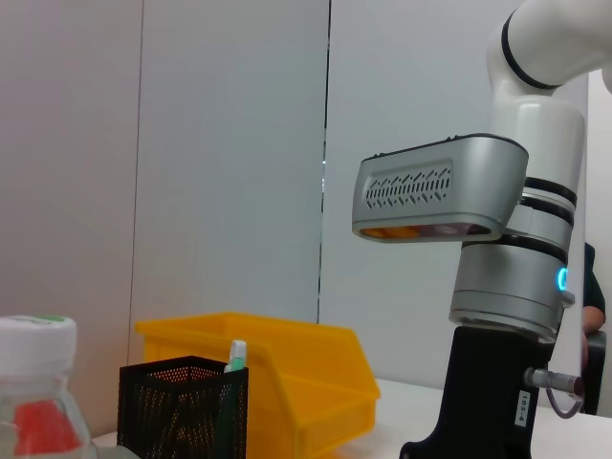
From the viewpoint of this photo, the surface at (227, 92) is 31.3 inches away.
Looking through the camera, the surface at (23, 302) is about 21.7 inches away.
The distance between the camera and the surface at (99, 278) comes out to 24.5 inches.
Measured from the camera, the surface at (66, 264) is 23.2 inches away.
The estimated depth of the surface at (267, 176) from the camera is 34.3 inches.
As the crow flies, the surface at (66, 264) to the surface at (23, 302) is 2.2 inches.
